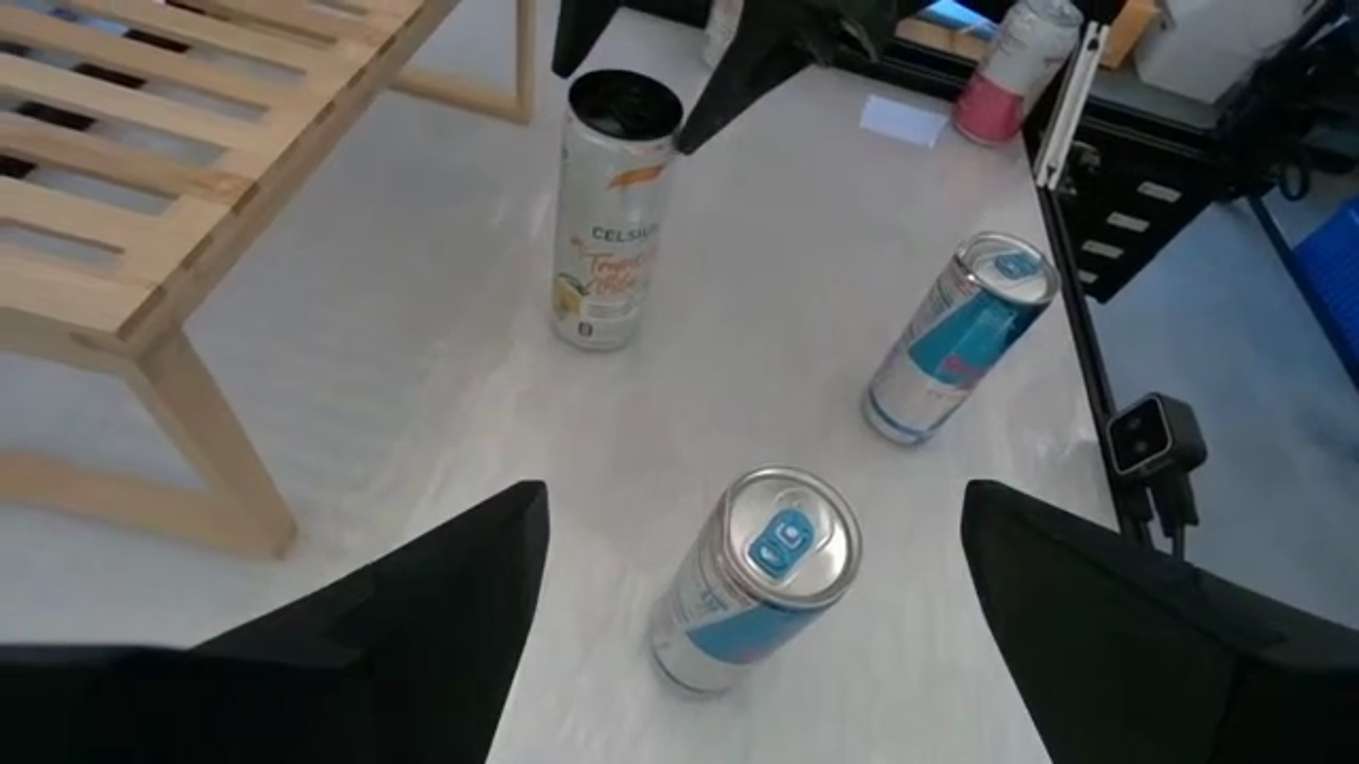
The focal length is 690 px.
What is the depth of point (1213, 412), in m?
1.87
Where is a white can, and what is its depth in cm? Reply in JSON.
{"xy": [625, 113], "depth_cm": 31.5}
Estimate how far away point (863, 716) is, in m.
0.33
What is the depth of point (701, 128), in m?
0.30
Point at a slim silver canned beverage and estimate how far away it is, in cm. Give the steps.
Position in the image: (771, 563)
Endpoints: (693, 547), (812, 621)
Size in the image = sqrt((812 - 693)^2 + (621 - 547)^2) = 140 px
Real size ≈ 4.9 cm
Distance = focal length * real size / size in the image = 690 * 4.9 / 140 = 24.2 cm
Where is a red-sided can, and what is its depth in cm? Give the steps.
Position in the image: (1035, 41)
Endpoints: (990, 50), (1046, 86)
Size in the image = sqrt((1046 - 990)^2 + (86 - 50)^2) = 67 px
Real size ≈ 6.0 cm
Distance = focal length * real size / size in the image = 690 * 6.0 / 67 = 61.8 cm
